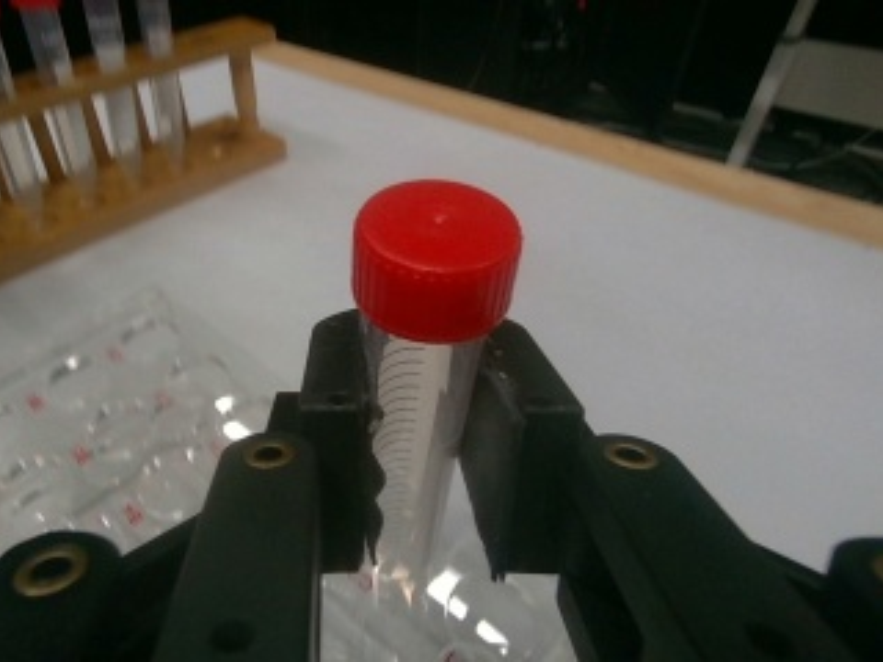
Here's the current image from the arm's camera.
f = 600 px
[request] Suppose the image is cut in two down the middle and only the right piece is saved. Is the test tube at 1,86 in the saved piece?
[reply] no
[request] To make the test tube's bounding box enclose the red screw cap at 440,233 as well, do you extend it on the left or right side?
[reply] right
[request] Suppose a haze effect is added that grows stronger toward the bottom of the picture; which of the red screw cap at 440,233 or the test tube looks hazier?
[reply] the red screw cap
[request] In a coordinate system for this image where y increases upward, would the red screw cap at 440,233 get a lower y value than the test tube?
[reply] yes
